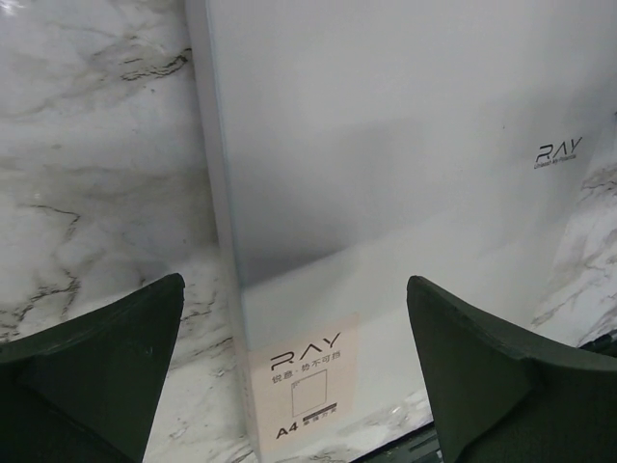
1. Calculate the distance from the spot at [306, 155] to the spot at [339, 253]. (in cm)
about 4.8cm
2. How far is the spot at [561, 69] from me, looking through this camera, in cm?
about 19.2cm
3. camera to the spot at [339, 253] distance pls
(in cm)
about 16.6cm
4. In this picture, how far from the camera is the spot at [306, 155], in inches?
about 5.5in
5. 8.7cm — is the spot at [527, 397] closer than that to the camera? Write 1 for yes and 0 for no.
1
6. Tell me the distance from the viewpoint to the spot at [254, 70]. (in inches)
about 4.7in
